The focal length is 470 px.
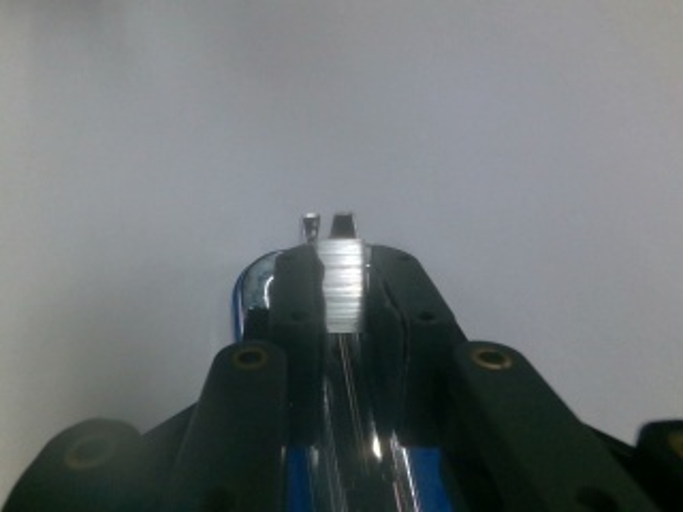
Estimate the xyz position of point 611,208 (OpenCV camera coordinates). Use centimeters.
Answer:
(10.5, -1.9, 19.1)

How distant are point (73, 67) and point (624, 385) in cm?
25.2

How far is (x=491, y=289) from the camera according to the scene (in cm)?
16.8

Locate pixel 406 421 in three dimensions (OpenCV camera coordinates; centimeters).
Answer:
(1.0, 2.7, 7.7)

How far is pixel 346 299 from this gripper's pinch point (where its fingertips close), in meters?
0.015

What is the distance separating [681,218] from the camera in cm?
19.1

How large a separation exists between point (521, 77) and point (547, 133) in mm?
35

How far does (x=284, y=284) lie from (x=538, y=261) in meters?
0.120

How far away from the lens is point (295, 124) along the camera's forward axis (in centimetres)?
19.7

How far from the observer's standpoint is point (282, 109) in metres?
0.200

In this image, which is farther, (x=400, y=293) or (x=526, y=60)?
(x=526, y=60)

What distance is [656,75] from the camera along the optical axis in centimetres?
23.4

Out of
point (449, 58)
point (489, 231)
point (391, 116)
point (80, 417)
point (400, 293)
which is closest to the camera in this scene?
point (400, 293)

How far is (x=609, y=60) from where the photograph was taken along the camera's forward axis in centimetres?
23.7

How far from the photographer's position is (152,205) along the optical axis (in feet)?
0.556

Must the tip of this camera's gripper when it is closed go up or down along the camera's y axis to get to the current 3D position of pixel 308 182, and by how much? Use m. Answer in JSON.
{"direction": "up", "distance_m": 0.035}

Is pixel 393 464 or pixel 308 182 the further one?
pixel 308 182

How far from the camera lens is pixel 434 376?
0.075 meters

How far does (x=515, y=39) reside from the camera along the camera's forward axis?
239 mm

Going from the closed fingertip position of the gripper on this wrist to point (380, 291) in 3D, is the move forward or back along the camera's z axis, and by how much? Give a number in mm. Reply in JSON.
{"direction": "back", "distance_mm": 24}

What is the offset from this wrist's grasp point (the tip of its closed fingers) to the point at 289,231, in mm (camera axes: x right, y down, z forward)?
(-18, -15, 57)

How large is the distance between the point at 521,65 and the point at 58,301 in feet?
0.739

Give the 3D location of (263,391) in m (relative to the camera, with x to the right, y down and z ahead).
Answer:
(-0.010, 0.018, 0.061)

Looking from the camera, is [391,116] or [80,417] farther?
[391,116]

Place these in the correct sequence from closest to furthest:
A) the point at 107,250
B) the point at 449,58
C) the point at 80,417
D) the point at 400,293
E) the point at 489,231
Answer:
the point at 400,293 → the point at 80,417 → the point at 107,250 → the point at 489,231 → the point at 449,58

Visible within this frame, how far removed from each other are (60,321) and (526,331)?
0.154m

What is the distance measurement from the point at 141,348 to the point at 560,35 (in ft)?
0.807
